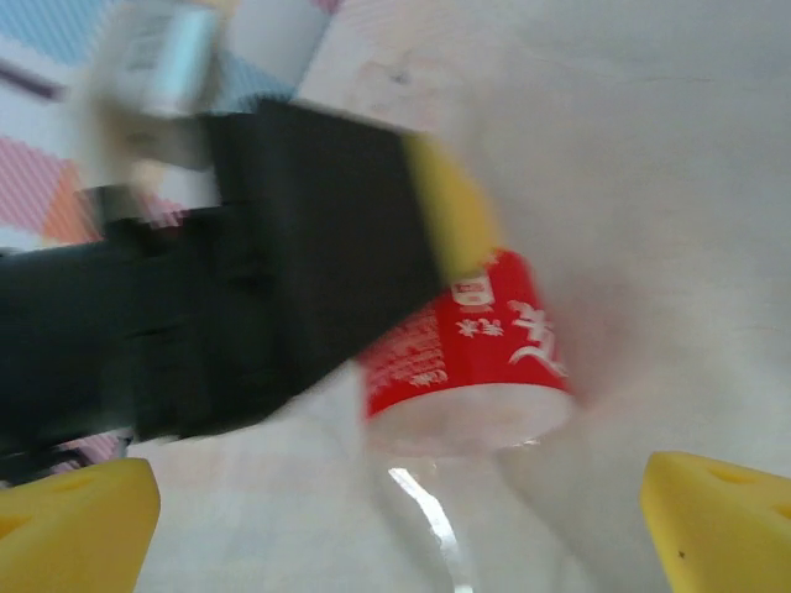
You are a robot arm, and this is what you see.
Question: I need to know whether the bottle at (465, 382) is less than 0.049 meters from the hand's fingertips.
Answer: Yes.

